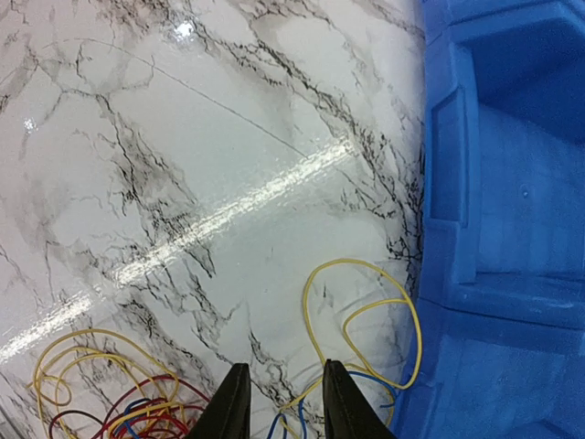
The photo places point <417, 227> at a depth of 18.9 centimeters.
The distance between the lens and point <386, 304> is 18.4 centimeters.
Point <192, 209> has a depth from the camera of 17.3 centimeters.
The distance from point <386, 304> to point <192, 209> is 12.9 centimeters.
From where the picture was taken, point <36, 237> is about 15.9 centimeters away.
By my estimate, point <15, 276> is 15.5 centimeters from the camera.
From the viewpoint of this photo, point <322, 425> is 17.6 centimeters away.
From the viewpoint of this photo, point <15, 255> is 15.6 centimeters away.
